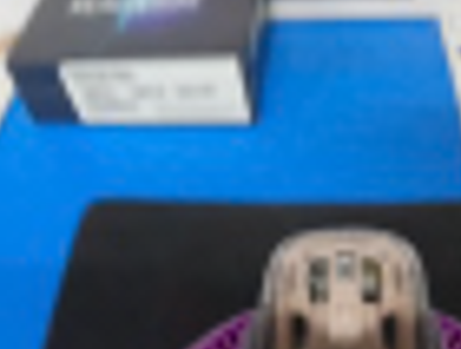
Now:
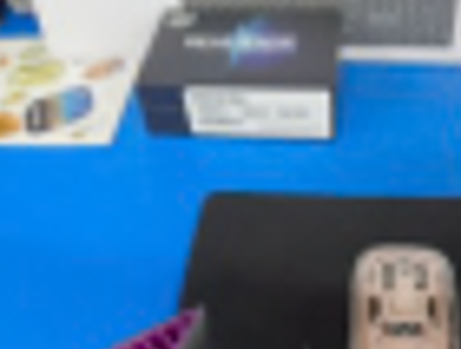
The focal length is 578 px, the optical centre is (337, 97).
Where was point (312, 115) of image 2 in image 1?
[221, 92]
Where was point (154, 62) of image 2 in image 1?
[30, 35]
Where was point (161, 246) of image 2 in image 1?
[33, 271]
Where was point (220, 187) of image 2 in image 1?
[106, 193]
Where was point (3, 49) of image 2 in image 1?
out of view
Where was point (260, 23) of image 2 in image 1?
out of view
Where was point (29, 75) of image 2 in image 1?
out of view
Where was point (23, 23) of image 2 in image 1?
out of view
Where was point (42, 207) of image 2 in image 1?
out of view
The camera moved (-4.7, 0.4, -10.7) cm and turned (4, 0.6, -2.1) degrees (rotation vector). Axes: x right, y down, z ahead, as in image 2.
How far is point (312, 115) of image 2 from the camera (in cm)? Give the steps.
Match in image 1: (221, 92)
Lens distortion: small
With the camera's turn undone = (221, 92) rotated by (-4, -0.6, 2.1) degrees = (214, 128)
Disparity in x = 214 - 312 = -98 px
Pixels from centre = 214 - 337 = -123 px
Depth = (focal length * move right - pixels from centre * move ahead) / disparity = (578 * (-4.7) - (-123) * (-10.7)) / (-98) = (-2716.6 - 1316.1) / (-98) = -4032.7 / (-98) = 41.1 cm
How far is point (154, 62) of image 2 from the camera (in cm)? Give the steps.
Match in image 1: (30, 35)
Lens distortion: too large to triangulate
Depth by eye ~ 41.3 cm
